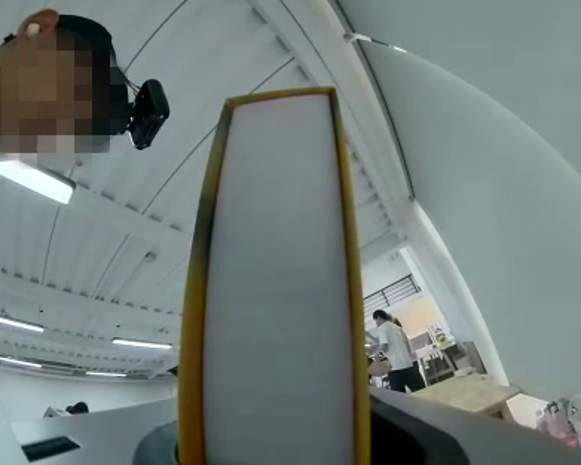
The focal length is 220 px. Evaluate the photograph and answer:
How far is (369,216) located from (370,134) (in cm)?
137.0

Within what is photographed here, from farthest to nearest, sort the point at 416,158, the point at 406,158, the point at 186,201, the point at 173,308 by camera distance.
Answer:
the point at 173,308 > the point at 186,201 > the point at 406,158 > the point at 416,158

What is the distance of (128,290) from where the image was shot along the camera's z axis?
2.734 m

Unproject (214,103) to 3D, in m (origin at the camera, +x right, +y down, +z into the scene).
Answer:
(-0.515, -0.898, 1.463)

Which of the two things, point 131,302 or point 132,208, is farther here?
point 131,302

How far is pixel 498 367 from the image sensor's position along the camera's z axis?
119.8 centimetres

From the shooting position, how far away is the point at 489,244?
99.0cm

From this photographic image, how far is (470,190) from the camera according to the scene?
973mm

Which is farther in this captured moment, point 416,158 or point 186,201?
point 186,201

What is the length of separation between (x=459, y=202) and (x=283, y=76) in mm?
1395

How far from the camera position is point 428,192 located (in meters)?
1.637

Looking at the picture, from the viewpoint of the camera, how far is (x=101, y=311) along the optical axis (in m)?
2.848

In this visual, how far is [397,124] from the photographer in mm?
1453

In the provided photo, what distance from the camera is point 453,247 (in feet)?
5.332

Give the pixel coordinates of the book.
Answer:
(272, 303)

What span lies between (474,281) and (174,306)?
4.055 m

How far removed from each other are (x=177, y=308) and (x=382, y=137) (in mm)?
3785

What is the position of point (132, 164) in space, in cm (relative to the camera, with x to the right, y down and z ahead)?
(-121.9, -57.0, 158.5)
